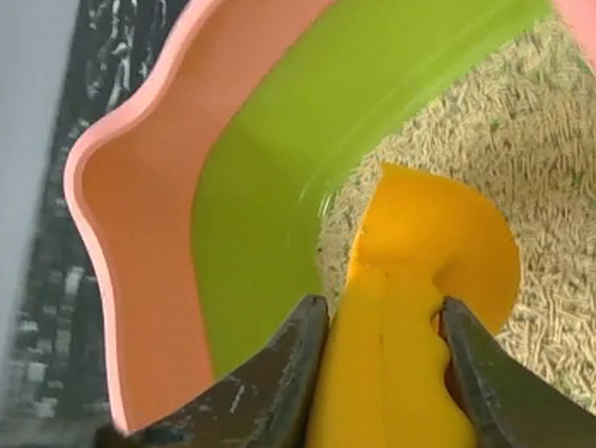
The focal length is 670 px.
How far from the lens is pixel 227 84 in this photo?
1.026 ft

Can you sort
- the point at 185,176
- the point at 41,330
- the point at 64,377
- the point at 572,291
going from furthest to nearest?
1. the point at 41,330
2. the point at 64,377
3. the point at 185,176
4. the point at 572,291

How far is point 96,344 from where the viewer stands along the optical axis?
0.603m

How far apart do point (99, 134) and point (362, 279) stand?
179 millimetres

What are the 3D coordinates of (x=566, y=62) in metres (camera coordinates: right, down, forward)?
(0.123, -0.074, 0.293)

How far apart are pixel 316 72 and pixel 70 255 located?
1.334 feet

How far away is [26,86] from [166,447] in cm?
73.0

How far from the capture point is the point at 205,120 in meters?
0.330

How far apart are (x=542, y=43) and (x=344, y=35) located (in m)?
0.093

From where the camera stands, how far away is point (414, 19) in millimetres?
312

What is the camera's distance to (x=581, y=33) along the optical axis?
14.3 cm

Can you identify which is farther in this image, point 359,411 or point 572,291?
point 572,291

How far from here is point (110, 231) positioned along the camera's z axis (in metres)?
0.307

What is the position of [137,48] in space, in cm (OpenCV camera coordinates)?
(-13.7, -15.2, 60.8)

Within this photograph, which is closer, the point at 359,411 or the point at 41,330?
the point at 359,411

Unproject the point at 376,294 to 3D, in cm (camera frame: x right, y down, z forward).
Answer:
(1.7, 1.5, 14.2)

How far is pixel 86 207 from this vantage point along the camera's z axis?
300mm

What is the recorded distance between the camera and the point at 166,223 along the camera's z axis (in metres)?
0.346

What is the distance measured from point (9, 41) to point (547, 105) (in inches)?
23.36

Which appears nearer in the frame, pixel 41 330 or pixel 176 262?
pixel 176 262

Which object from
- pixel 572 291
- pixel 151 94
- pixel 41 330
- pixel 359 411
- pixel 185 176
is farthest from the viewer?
pixel 41 330

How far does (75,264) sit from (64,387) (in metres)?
0.112

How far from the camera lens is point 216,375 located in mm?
334
